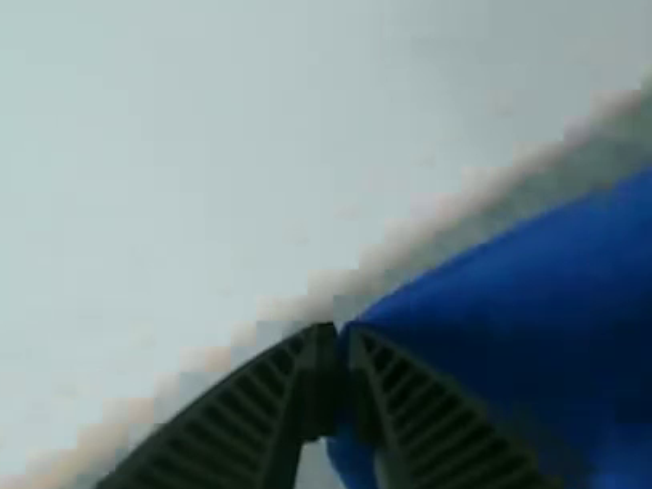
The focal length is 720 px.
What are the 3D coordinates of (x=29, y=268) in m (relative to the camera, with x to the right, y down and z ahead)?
(-0.143, 0.011, 0.365)

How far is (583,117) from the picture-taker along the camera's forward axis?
323 millimetres

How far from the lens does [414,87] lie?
0.337m

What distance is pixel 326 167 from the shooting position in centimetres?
35.8

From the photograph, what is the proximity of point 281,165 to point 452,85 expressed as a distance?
0.298 feet

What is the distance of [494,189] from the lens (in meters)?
0.338

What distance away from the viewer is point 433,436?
0.333 ft

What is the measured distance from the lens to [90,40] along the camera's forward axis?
30.8cm

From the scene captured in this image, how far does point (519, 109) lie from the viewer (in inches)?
13.44

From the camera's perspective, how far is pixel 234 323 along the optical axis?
0.404m

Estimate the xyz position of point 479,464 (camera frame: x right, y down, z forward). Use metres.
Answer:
(0.020, 0.029, 0.095)

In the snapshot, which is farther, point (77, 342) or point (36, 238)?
point (77, 342)

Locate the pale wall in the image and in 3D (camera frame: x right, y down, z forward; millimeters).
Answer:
(194, 24), at (-54, -91, 303)

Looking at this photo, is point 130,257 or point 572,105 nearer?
point 572,105

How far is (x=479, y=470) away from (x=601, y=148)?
252 millimetres

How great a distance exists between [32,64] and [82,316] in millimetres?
138

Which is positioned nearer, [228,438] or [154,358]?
[228,438]

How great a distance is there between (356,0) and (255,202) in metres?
0.112
